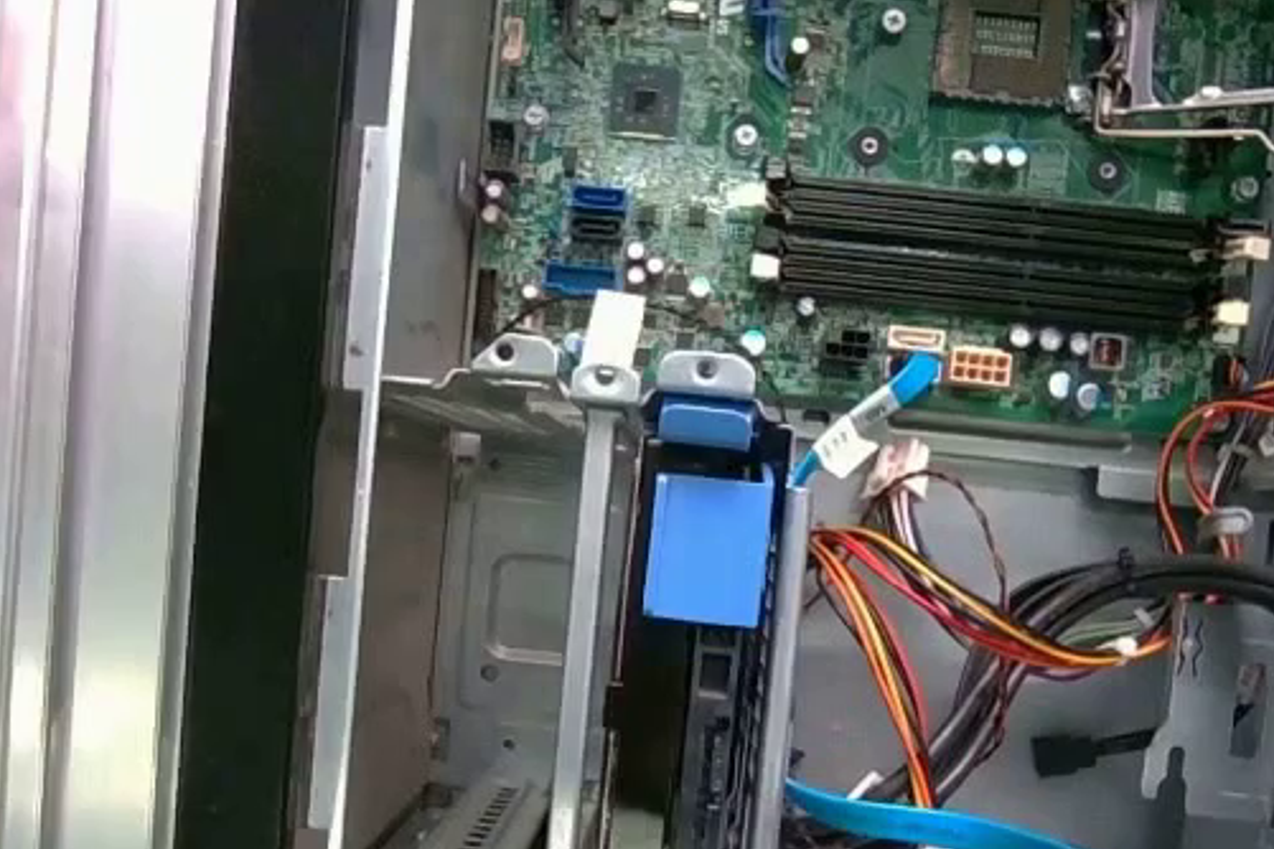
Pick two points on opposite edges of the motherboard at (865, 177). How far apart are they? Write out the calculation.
Physical size ≈ 24.4 cm
Edge pixels: (482, 170), (1262, 186)
Size in the image = √((1262 - 482)² + (186 - 170)²) = 780 px
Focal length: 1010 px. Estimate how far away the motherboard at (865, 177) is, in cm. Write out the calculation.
Distance from the camera = focal length × physical size / size in the image = 1010 × 24.4 / 780 = 31.6 cm
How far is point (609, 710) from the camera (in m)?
0.19
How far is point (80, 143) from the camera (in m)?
0.34
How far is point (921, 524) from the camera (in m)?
0.33
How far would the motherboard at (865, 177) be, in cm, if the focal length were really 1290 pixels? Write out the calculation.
Distance from the camera = focal length × physical size / size in the image = 1290 × 24.4 / 780 = 40.4 cm
